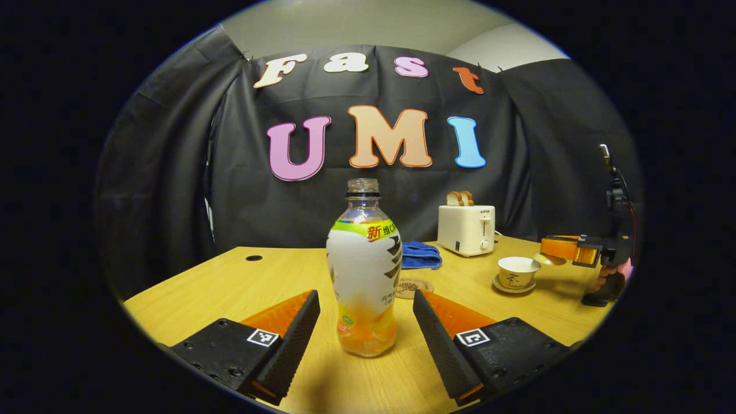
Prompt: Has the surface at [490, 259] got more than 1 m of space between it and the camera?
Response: no

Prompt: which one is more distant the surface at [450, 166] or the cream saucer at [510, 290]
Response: the surface at [450, 166]

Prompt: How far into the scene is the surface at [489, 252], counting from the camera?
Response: roughly 0.48 m

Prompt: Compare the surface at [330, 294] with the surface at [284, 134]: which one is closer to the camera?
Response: the surface at [330, 294]

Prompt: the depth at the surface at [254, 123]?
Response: roughly 0.63 m

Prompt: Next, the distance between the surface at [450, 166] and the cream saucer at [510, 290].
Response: roughly 0.65 m

